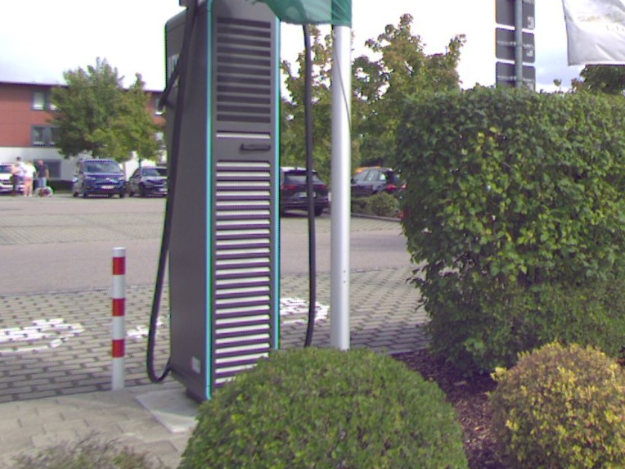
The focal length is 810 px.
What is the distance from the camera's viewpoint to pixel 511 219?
14.3 ft

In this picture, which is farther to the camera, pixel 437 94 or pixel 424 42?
pixel 424 42

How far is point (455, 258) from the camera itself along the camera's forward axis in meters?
4.47

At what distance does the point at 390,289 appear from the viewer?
954 cm

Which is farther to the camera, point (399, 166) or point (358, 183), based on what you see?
point (399, 166)

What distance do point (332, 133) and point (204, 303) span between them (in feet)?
17.2

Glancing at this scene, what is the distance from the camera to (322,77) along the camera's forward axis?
91.3ft

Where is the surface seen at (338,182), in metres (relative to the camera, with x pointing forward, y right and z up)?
(3.75, 0.12, 0.23)

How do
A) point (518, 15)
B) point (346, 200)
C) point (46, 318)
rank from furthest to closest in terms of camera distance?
point (46, 318) → point (518, 15) → point (346, 200)

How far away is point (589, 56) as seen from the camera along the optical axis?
5219 mm

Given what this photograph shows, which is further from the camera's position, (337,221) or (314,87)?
(314,87)

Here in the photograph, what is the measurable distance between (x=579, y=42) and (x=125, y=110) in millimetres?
48722

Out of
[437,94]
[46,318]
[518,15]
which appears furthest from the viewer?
[46,318]

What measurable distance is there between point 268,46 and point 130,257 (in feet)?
5.49

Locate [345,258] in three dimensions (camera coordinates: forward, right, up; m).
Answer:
(3.71, 0.16, -0.10)

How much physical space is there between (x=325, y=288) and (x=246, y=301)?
1202 millimetres

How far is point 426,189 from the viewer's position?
15.2 ft

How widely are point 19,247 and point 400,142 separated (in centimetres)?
1160

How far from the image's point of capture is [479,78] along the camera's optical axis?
4801 millimetres

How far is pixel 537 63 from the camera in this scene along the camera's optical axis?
6.05 metres

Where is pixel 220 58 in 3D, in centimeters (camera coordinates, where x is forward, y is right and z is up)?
(446, -48, 91)

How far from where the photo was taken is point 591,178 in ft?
14.1

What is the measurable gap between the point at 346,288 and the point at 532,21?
14.9 ft
